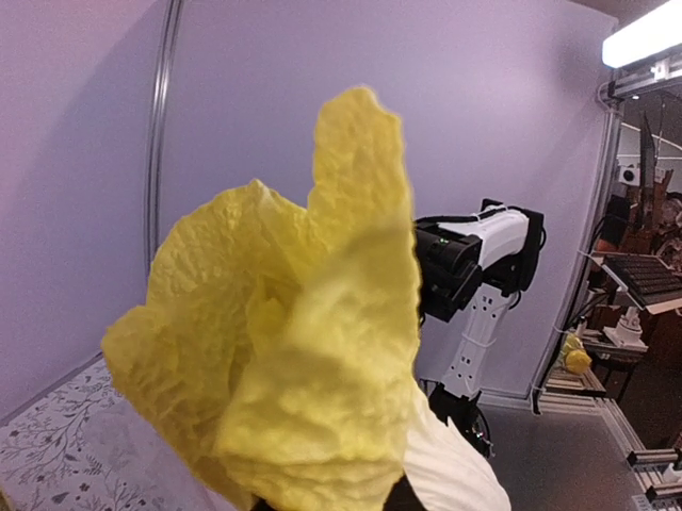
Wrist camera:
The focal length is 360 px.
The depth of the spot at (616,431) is twenty-five inches.
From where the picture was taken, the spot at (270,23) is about twenty-seven inches away.
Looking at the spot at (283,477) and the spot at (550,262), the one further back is the spot at (550,262).
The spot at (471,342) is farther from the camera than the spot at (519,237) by four inches.
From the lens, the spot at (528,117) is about twenty-five inches away.
